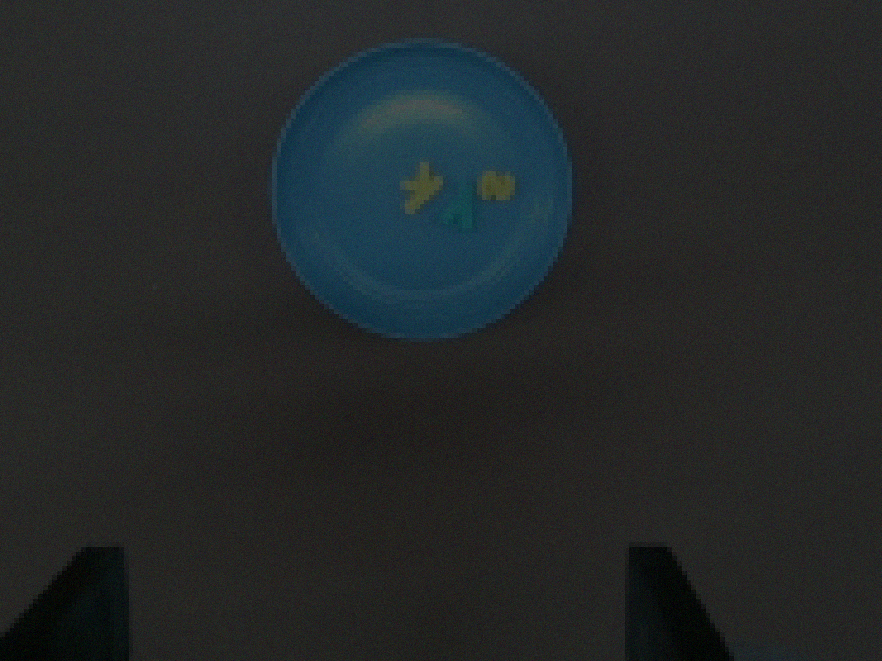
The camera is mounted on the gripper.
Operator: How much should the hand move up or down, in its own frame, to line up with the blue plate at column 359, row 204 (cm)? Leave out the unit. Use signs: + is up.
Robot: +5.4
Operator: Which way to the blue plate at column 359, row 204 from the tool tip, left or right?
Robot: left
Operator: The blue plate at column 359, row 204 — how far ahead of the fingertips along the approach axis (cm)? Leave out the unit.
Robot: 41.5
